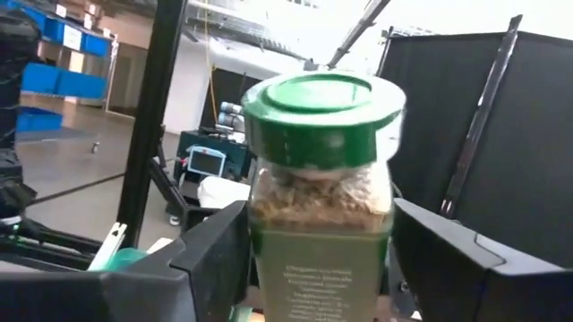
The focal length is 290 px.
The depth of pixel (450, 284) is 0.07m.
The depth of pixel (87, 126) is 3.97m.
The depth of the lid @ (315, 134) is 0.08m.
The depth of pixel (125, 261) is 0.50m.
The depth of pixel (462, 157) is 1.15m.
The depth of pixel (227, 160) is 2.55m.
